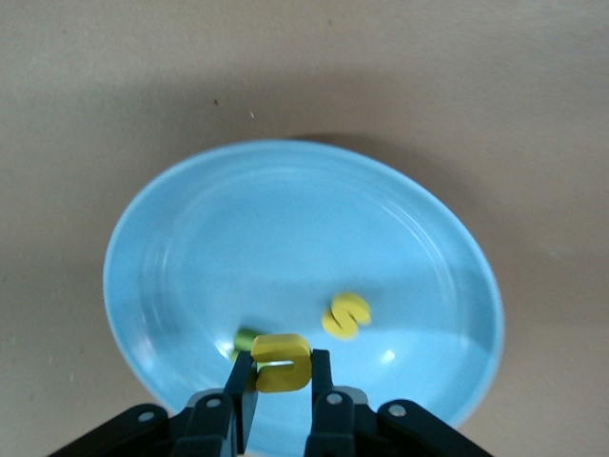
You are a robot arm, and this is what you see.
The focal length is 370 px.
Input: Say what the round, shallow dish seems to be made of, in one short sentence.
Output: It seems to be made of smooth, shiny plastic.
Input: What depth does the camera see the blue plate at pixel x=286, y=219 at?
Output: About 178 mm from the camera.
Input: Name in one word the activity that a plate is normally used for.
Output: Eating
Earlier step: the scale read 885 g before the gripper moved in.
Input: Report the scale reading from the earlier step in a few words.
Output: 885 g
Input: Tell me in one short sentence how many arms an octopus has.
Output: An octopus has eight arms.
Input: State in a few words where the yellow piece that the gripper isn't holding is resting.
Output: On the blue plate
